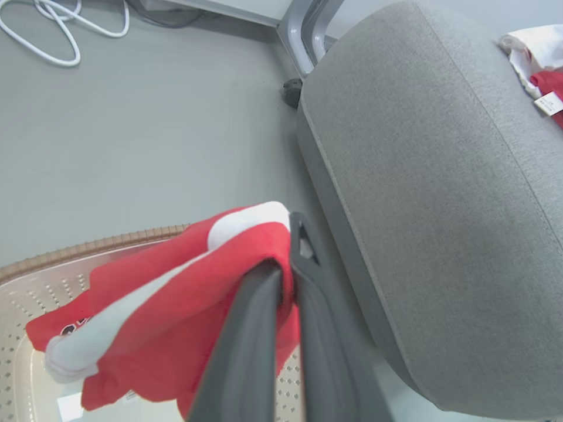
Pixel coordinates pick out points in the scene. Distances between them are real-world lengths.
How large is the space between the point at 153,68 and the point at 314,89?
0.299 meters

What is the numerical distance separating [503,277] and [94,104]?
592 millimetres

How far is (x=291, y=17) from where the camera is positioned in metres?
0.634

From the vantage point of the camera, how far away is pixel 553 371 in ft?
0.850

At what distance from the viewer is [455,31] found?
0.339m

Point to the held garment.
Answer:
(177,316)

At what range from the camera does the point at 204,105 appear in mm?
544

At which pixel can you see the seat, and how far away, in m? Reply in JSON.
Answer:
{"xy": [475, 235], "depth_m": 0.297}

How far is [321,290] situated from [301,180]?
1.724ft

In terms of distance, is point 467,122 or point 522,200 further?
point 467,122

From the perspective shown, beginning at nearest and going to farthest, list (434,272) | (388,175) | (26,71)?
(434,272) → (388,175) → (26,71)

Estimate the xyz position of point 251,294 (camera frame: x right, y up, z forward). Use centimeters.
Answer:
(-0.7, -2.1, 7.1)

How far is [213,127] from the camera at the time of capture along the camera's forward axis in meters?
0.536

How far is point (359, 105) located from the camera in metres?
0.398

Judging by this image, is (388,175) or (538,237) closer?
(538,237)

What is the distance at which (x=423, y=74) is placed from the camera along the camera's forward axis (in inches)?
13.07

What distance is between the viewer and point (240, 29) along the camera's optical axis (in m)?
0.678

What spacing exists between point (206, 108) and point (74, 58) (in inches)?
8.57

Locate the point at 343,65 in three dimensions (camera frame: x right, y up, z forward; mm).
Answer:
(94, 219, 417)
